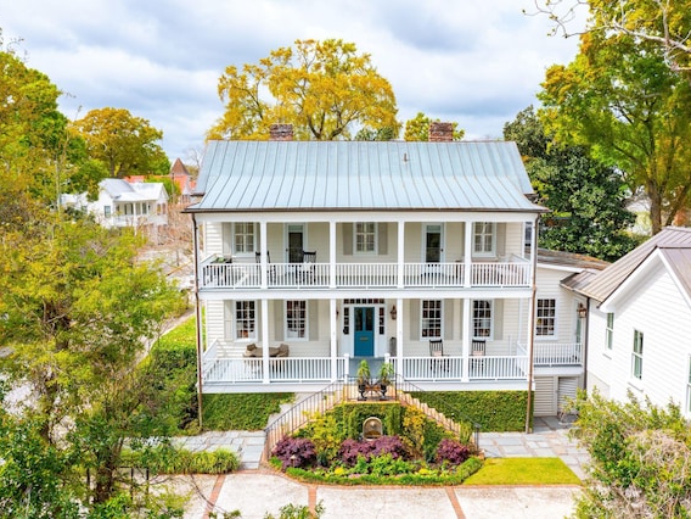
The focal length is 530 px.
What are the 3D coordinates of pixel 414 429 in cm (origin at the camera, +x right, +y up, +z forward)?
(202, -499, 1538)

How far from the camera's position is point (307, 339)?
19275 mm

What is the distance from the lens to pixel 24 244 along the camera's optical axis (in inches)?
403

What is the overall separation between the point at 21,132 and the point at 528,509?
14.8 meters

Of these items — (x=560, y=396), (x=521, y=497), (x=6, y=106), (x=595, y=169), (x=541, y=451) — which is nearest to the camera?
(x=6, y=106)

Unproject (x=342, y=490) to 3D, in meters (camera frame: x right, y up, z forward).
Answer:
(-0.07, -6.01, 13.70)

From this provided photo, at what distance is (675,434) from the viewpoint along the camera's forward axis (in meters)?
8.04

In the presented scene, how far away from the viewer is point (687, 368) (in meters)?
12.3

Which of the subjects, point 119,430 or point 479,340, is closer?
point 119,430

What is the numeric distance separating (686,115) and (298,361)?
20.1 meters

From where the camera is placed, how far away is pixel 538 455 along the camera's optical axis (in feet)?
51.0

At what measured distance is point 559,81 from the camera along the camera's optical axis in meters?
24.6

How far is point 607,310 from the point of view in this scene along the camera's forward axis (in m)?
15.9

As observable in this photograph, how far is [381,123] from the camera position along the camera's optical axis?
114 ft

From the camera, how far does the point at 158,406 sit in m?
11.8

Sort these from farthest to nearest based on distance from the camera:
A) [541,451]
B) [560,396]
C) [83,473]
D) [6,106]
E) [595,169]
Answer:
1. [595,169]
2. [560,396]
3. [541,451]
4. [6,106]
5. [83,473]

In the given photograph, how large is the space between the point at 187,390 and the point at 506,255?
12.1m

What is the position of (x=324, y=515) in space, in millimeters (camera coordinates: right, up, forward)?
(-502, -6086, 12508)

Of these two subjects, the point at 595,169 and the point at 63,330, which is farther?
the point at 595,169

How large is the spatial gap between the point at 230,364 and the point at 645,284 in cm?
1289

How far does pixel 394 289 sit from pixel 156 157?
56.0m

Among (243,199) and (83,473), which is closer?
(83,473)

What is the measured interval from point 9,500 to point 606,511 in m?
8.66
